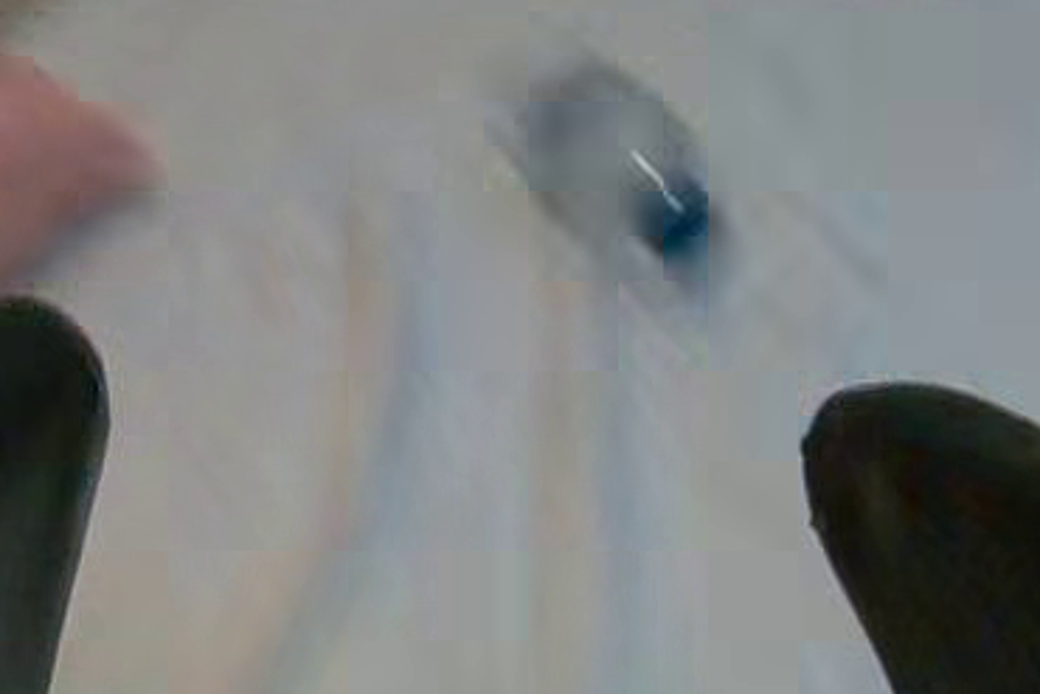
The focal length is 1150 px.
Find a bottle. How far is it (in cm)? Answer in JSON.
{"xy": [602, 150], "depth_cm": 46.4}
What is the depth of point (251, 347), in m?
0.457
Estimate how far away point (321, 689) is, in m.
0.324
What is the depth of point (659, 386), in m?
0.405
